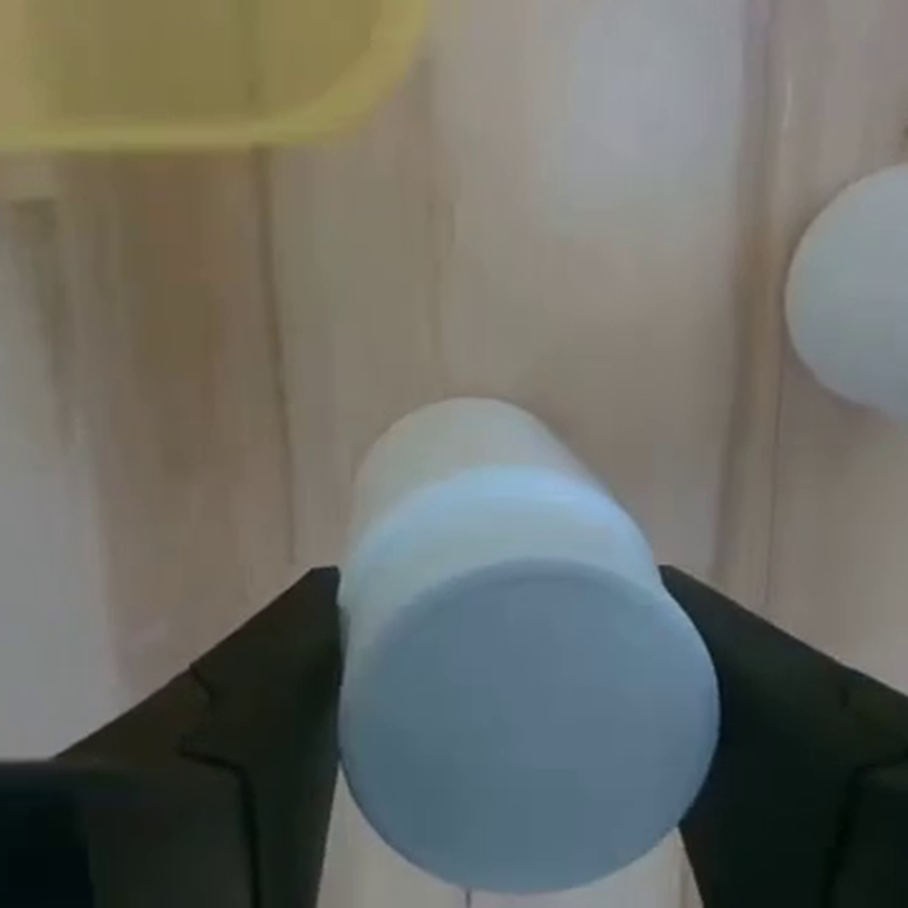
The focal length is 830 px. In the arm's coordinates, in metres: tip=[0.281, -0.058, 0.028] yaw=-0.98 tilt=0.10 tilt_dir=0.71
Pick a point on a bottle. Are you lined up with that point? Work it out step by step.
Bottle: at (525, 694)
Where the gripper would land: (495, 600)
Gap right in the image ≈ 0.000 m
Gap up in the image ≈ 0.006 m, after correcting for the viewing angle (in raw pixels, the point is below the landing spot)
Image right, in the arm's axes = (cos(yaw), sin(yaw)) = (cos(-0.98), sin(-0.98)) = (0.557, -0.830)
Image up, in the arm's axes = (-sin(yaw), cos(yaw)) = (0.830, 0.557)
Move = gap right · image right + gap up · image up = 0.000 · (0.557, -0.830) + 0.006 · (0.830, 0.557) = (0.005, 0.003) m
Target = tip + move = (0.281, -0.058) + (0.005, 0.003) = (0.286, -0.055) m
Length of the move = √(0.005² + 0.003²) = 0.006 m
Lined up (within 0.02 m)? 0.006 < 0.02, so yes
